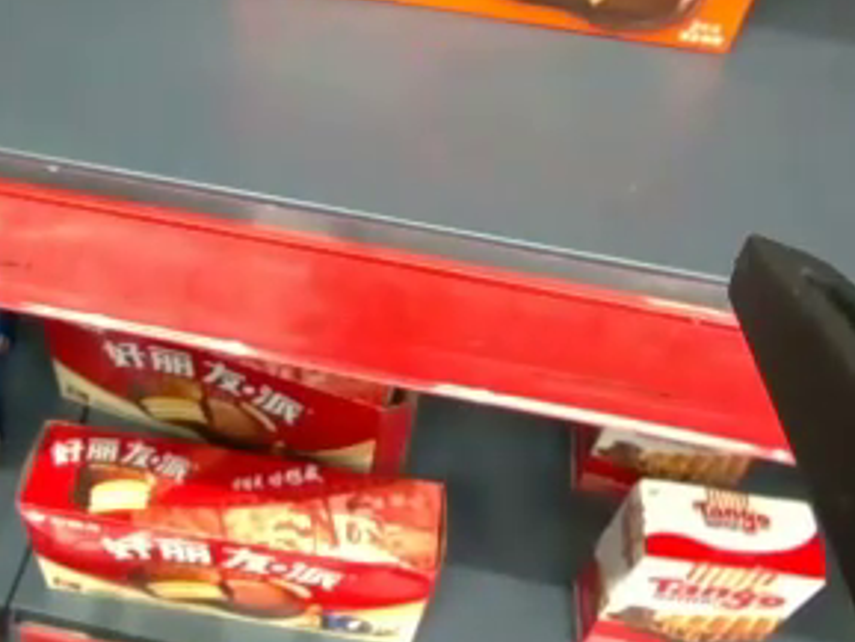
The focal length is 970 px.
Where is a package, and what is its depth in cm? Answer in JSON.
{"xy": [288, 542], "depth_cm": 54.5}
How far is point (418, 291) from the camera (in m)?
0.279
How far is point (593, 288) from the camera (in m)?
0.272
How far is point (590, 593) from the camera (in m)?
0.607
